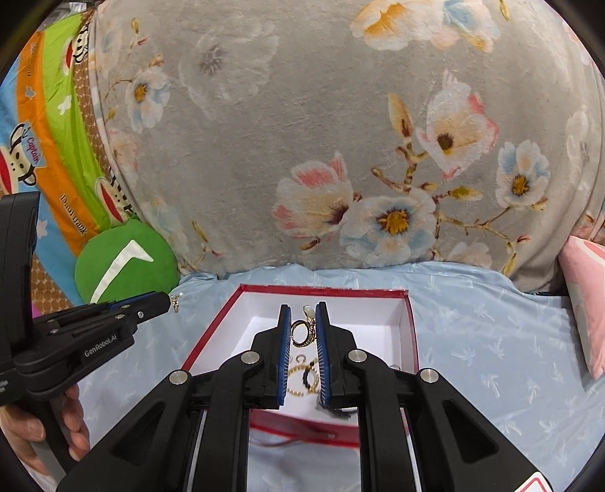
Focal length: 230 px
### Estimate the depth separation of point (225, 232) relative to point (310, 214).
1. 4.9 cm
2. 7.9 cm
2

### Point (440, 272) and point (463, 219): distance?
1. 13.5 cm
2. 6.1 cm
1

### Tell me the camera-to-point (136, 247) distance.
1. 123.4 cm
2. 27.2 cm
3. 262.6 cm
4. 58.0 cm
4

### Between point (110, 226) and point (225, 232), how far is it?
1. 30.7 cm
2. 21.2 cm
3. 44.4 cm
3

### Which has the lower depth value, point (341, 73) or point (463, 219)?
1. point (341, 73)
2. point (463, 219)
1

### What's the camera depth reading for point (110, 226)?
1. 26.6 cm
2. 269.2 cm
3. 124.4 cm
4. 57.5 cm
4

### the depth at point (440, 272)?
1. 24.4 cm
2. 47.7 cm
2

